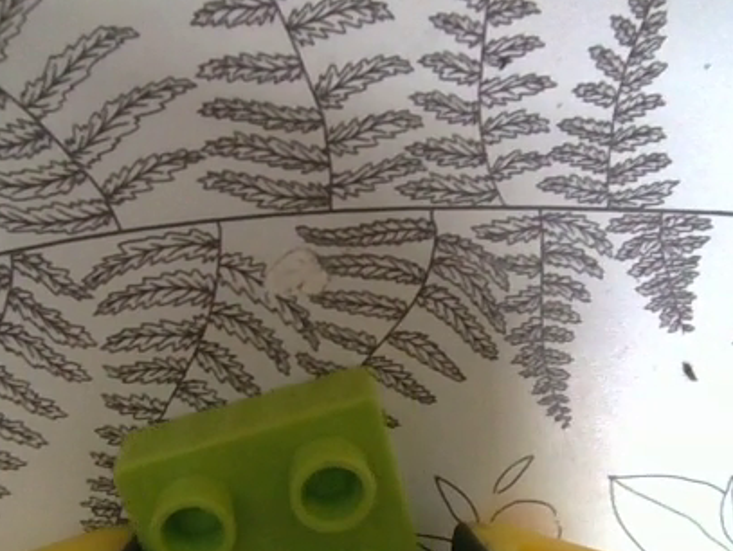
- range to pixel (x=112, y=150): 0.077 meters
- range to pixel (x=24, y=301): 0.079 meters
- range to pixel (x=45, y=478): 0.085 meters
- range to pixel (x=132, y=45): 0.075 meters
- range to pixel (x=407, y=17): 0.079 meters
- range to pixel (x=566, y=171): 0.086 meters
